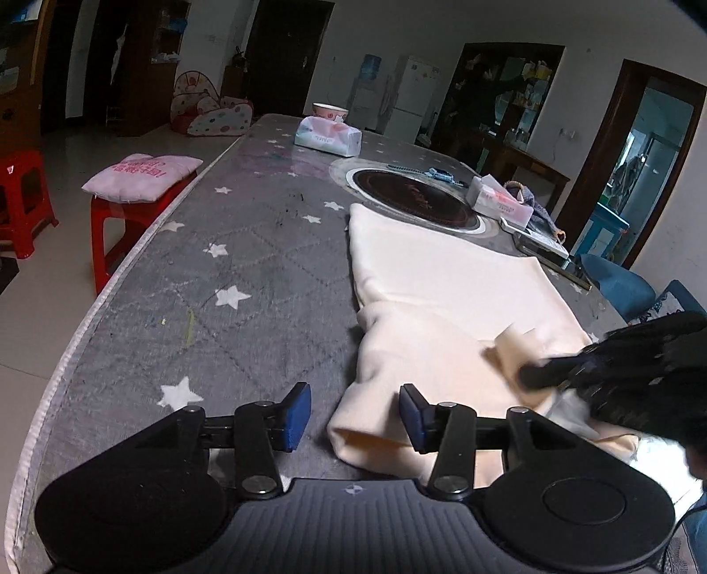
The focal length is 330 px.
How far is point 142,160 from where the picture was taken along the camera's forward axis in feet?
2.45

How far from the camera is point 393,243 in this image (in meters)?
0.34

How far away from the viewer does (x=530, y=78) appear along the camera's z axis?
2519mm

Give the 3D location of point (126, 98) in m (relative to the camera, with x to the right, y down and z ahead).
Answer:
(-2.375, -2.200, 2.222)

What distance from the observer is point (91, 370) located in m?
0.14

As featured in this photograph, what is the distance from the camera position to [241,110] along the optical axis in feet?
8.91

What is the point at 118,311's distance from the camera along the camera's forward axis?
7.11 inches

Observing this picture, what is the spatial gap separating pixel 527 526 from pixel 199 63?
4.42 m

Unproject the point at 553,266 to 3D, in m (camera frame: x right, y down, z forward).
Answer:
(0.326, -0.073, 0.467)

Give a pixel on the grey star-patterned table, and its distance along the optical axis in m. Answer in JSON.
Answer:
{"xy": [230, 274], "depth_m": 0.241}

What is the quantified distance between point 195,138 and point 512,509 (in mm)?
3513

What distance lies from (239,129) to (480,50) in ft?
11.57

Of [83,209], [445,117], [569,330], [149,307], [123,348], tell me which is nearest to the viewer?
[123,348]

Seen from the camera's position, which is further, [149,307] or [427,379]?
[149,307]

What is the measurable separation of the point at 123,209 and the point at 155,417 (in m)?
0.83

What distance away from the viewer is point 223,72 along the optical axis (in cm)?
299.6

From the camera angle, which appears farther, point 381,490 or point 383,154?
point 383,154

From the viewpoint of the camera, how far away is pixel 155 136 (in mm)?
2585
